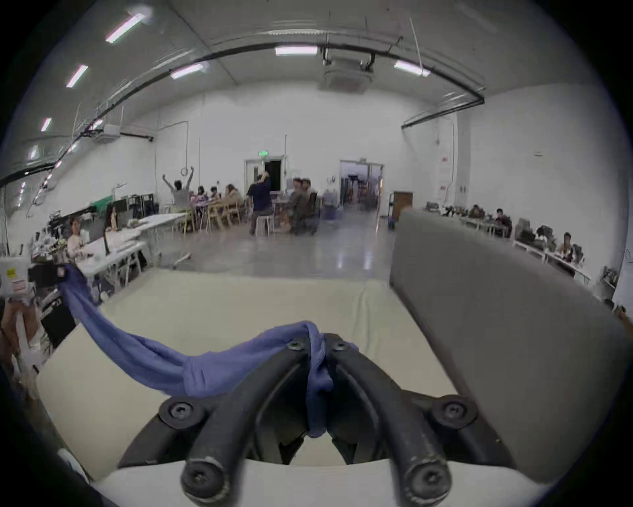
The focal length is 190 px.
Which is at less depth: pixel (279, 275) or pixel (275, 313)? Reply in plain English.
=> Of pixel (279, 275) and pixel (275, 313), the camera is closer to pixel (275, 313).
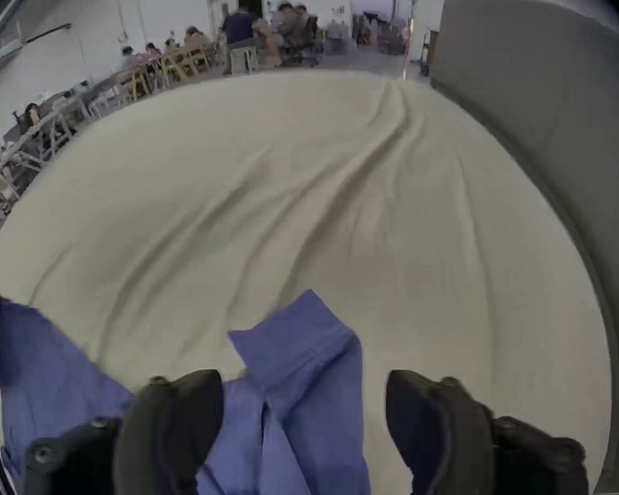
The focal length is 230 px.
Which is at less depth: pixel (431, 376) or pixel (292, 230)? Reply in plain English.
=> Of pixel (431, 376) and pixel (292, 230), the camera is closer to pixel (431, 376).
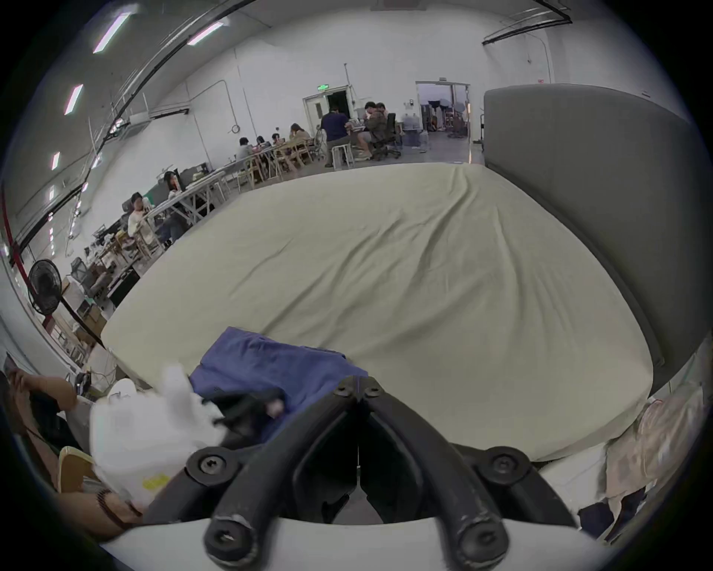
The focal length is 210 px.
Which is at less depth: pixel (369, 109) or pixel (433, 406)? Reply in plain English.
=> Of pixel (369, 109) and pixel (433, 406), the camera is closer to pixel (433, 406).
